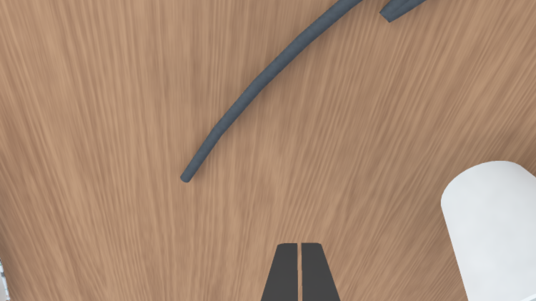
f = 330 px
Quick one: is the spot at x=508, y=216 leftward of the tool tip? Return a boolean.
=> false
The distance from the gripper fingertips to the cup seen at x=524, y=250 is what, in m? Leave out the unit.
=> 0.101
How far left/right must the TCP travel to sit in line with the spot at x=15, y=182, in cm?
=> left by 16.9
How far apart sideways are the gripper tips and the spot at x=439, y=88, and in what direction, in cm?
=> right by 7.3
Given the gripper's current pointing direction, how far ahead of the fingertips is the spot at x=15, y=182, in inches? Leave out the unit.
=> 3.1
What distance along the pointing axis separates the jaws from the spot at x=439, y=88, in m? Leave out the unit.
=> 0.076
